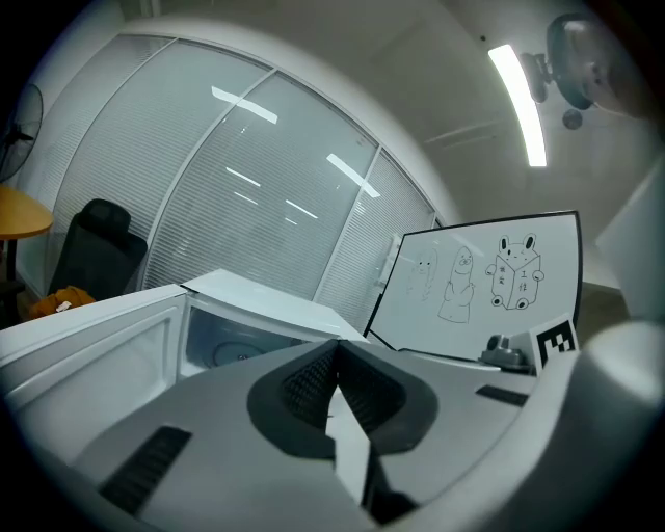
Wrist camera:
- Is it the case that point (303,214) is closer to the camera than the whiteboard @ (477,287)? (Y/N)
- N.
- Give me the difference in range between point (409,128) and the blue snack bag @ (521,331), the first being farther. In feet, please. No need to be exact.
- The camera can't see the blue snack bag from here.
